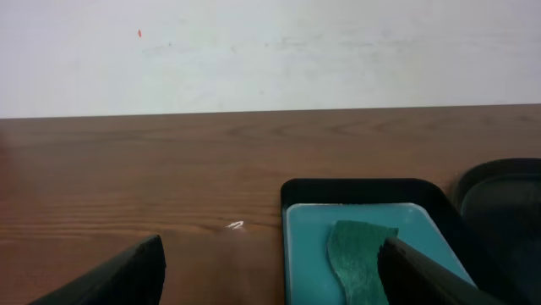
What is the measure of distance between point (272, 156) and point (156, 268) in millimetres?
362

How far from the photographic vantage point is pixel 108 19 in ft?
1.579

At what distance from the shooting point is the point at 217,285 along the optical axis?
0.840 ft

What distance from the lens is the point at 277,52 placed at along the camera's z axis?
1.756ft

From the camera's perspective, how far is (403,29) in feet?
1.769

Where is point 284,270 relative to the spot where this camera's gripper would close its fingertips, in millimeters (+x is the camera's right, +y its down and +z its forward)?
(11, 74, 157)

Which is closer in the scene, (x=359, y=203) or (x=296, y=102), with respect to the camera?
(x=359, y=203)

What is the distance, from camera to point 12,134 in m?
0.517

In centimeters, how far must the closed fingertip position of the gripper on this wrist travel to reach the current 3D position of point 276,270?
19.2

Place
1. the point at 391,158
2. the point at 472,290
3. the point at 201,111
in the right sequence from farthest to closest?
the point at 201,111 > the point at 391,158 > the point at 472,290

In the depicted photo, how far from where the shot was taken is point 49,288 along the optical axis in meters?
0.253

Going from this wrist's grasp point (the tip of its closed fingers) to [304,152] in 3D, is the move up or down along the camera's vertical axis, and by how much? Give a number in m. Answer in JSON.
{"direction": "up", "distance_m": 0.034}

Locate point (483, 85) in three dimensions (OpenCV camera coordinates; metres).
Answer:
(0.484, -0.156, 0.626)

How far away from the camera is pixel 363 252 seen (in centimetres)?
25.3

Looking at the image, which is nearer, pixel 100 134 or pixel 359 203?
pixel 359 203

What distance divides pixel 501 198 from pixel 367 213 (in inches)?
7.30

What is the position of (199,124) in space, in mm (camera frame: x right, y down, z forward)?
(-146, -56, 546)

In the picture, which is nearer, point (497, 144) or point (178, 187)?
point (178, 187)

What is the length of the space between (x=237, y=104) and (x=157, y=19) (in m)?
0.212

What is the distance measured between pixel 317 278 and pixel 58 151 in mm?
471

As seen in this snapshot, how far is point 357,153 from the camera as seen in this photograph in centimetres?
45.6

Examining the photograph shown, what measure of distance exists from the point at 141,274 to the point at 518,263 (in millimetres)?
348

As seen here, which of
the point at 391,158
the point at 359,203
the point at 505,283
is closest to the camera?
the point at 505,283

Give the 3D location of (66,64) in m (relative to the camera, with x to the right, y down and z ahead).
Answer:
(-0.394, -0.168, 0.517)

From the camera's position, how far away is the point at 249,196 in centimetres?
36.4

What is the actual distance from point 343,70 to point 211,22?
27.6cm

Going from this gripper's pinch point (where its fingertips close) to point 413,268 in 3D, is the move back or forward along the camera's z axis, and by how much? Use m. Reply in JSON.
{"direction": "back", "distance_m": 0.022}
